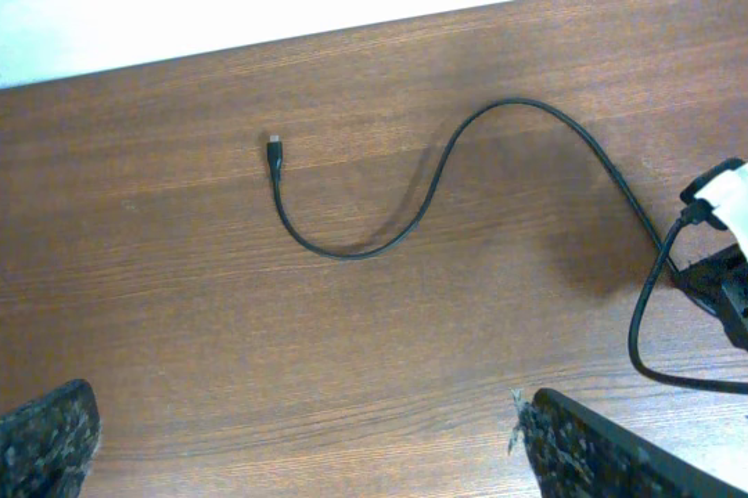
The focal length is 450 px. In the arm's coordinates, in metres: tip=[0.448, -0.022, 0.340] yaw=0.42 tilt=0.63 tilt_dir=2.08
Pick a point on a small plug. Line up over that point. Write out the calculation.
Small plug: pixel (274, 145)
Where the gripper would land: (342, 346)
Offset right in the image ≈ -0.070 m
Offset up in the image ≈ 0.206 m
Image right, in the arm's axes = (cos(yaw), sin(yaw)) = (cos(0.42), sin(0.42)) = (0.913, 0.408)
Image up, in the arm's axes = (-sin(yaw), cos(yaw)) = (-0.408, 0.913)
Move = offset right × image right + offset up × image up = -0.070 × (0.913, 0.408) + 0.206 × (-0.408, 0.913) = (-0.148, 0.160) m
Target = tip + move = (0.448, -0.022) + (-0.148, 0.160) = (0.300, 0.138) m
Distance to move = √((-0.148)² + 0.160²) = 0.218 m
Lined up before moving (within 0.02 m)? 0.218 ≥ 0.02, so no
